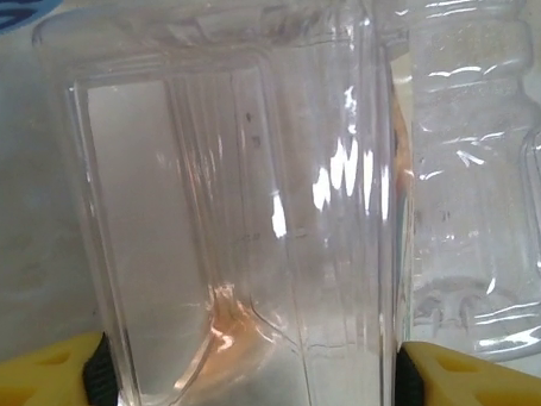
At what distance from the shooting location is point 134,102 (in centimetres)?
12.4

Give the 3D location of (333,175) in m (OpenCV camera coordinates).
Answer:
(0.021, -0.009, 0.158)

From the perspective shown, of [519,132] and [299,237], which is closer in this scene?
[299,237]

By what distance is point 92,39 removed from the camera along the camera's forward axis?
11.8 centimetres

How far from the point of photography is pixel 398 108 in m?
0.177

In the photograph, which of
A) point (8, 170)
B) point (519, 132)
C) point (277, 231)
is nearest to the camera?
point (8, 170)

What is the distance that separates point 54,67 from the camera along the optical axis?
0.114 metres

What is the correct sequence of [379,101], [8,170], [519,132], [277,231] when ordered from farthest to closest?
1. [519,132]
2. [379,101]
3. [277,231]
4. [8,170]

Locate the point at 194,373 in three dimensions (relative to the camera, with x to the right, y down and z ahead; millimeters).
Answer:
(-21, 47, 131)

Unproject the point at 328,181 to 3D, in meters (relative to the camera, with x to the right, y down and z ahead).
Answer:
(0.019, -0.007, 0.157)

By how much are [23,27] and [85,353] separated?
81 mm

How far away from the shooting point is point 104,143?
12.0 centimetres

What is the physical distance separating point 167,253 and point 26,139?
0.150ft

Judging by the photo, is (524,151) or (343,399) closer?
(343,399)

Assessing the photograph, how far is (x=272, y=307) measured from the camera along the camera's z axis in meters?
0.143

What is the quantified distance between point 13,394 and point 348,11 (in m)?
0.150

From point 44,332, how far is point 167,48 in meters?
0.081

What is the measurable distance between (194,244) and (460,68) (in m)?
0.144

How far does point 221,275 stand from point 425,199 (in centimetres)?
9.6

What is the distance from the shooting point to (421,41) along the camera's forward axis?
19.0 centimetres

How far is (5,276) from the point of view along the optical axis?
11.0 centimetres

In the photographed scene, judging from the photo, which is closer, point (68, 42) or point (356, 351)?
point (68, 42)

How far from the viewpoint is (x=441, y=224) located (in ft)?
0.640
